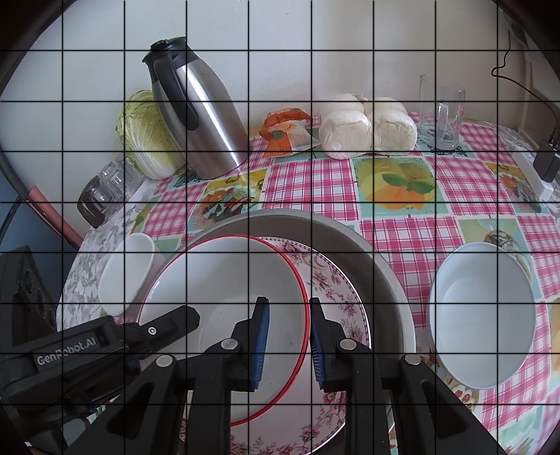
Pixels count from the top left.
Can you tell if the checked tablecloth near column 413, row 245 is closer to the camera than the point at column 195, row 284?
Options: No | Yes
No
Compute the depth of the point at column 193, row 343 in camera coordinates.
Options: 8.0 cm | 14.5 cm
14.5 cm
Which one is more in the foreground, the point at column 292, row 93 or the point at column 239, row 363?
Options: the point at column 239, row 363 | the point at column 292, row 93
the point at column 239, row 363
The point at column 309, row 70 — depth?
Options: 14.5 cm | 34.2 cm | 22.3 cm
34.2 cm
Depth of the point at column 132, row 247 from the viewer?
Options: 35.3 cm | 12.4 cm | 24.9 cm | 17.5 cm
24.9 cm
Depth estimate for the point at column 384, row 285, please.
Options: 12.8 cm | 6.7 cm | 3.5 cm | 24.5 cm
12.8 cm
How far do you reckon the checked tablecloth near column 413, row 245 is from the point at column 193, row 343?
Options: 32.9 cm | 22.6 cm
22.6 cm
